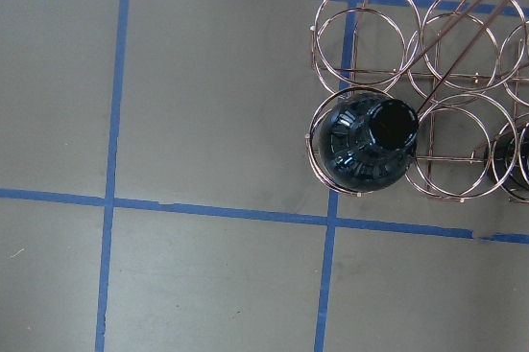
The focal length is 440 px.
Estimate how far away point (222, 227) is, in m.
0.49
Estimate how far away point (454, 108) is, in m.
0.46
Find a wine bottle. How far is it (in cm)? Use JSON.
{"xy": [369, 132], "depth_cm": 22.8}
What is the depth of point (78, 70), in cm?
47.9
